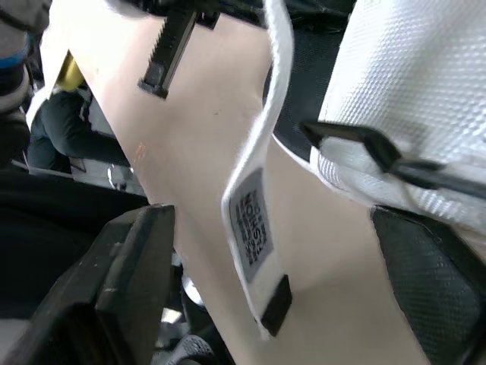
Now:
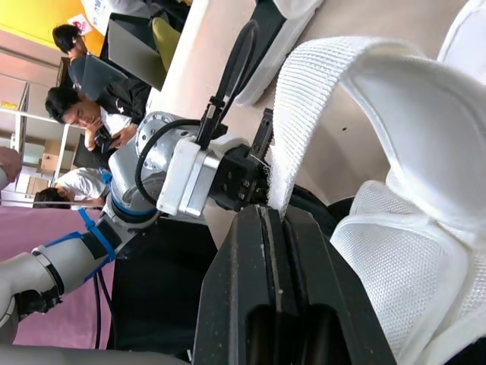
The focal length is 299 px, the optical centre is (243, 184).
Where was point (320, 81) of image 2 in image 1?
moved
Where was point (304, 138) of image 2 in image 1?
moved
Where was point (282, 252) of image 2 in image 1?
on the gripper
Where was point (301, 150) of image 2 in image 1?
moved
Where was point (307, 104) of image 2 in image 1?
moved
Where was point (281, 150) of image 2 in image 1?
moved
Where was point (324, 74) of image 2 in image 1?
moved
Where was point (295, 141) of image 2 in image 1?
moved
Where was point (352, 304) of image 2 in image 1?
on the gripper
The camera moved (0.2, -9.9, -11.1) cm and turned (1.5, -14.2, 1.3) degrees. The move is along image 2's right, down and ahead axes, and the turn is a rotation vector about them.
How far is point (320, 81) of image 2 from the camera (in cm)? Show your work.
Same point in image 1: it moved, so can't triangulate
Depth by eye ≈ 7.1 cm
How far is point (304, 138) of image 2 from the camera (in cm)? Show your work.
Same point in image 1: it moved, so can't triangulate
Depth by eye ≈ 7.4 cm
